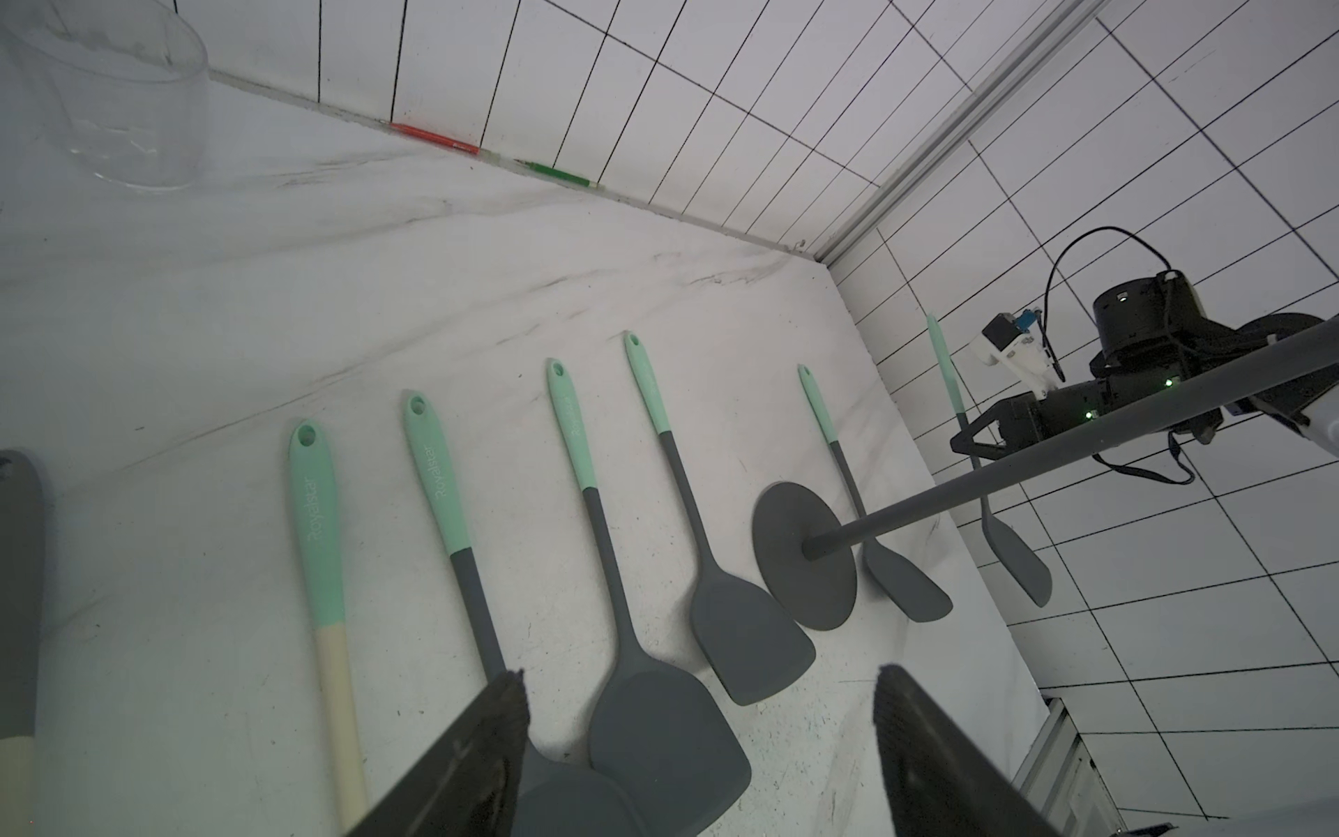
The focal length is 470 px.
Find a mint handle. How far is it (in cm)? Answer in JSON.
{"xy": [309, 451], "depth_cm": 26.3}
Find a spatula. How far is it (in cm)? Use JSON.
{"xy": [667, 748], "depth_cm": 29.5}
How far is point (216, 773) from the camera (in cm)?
20.0
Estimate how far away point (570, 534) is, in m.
0.343
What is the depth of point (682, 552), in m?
0.396
